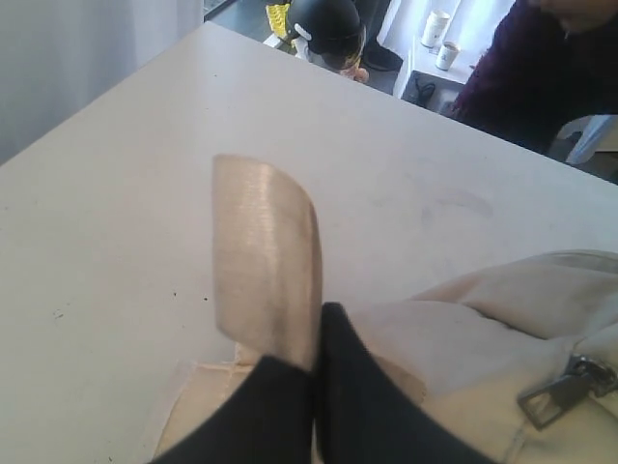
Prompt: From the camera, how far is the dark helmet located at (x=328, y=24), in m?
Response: Roughly 1.875m from the viewpoint.

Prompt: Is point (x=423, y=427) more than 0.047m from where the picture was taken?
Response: Yes

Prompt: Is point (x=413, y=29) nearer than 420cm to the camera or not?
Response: Yes

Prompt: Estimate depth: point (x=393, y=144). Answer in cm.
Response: I'd say 58.3cm.

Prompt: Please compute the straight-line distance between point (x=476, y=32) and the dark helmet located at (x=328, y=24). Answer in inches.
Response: About 40.6in apart.

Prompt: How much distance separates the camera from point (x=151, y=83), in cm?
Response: Maybe 57.8cm.

